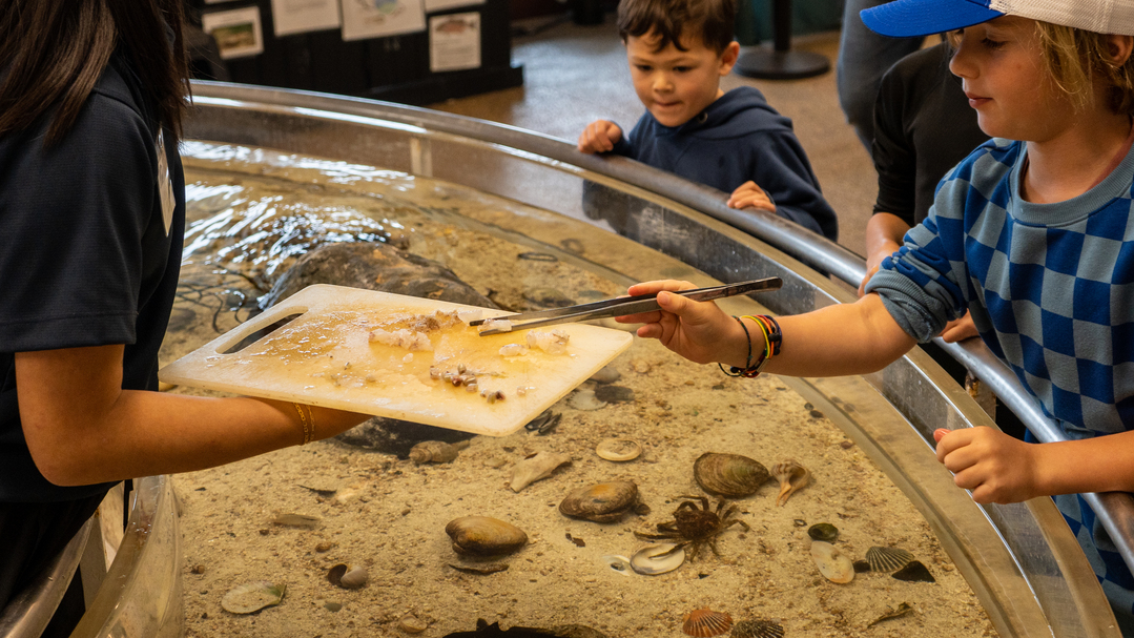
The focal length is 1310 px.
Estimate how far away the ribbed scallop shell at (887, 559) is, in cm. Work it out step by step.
Edge pixels: (865, 556), (913, 559)
True size ≈ 5.4 cm
Apparent size = √((913 - 865)² + (559 - 556)²) = 48 px
Distance = focal length × true size / apparent size = 1310 × 5.4 / 48 = 147.4 cm
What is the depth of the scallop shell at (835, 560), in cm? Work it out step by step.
Edge pixels: (810, 545), (853, 578)
True size ≈ 6.1 cm
Apparent size = √((853 - 810)² + (578 - 545)²) = 54 px
Distance = focal length × true size / apparent size = 1310 × 6.1 / 54 = 148.0 cm
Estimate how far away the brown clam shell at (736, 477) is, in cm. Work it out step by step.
Edge pixels: (694, 464), (770, 478)
True size ≈ 9.6 cm
Apparent size = √((770 - 694)² + (478 - 464)²) = 77 px
Distance = focal length × true size / apparent size = 1310 × 9.6 / 77 = 163.3 cm
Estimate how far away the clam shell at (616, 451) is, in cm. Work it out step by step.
Edge pixels: (595, 449), (642, 450)
True size ≈ 6.1 cm
Apparent size = √((642 - 595)² + (450 - 449)²) = 47 px
Distance = focal length × true size / apparent size = 1310 × 6.1 / 47 = 170.0 cm
